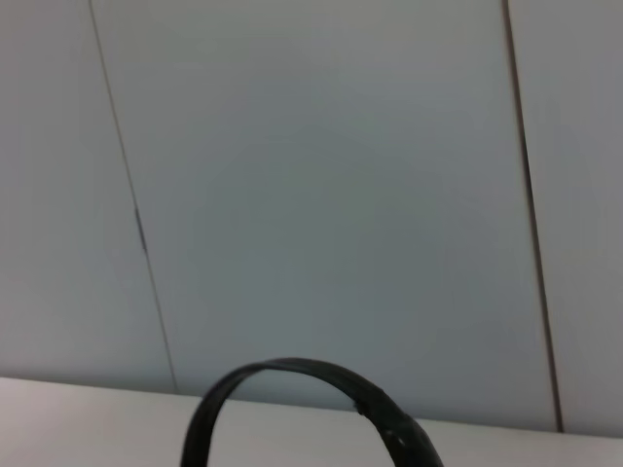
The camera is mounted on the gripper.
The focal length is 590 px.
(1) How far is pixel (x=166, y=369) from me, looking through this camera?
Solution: Its depth is about 65 cm.
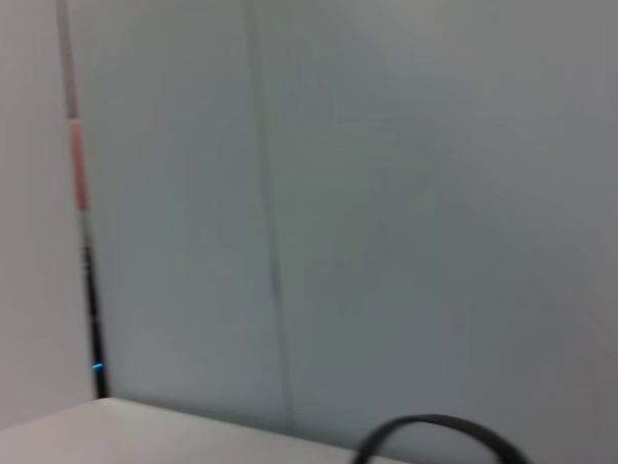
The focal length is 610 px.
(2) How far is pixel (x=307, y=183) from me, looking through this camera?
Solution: Its depth is about 66 cm.
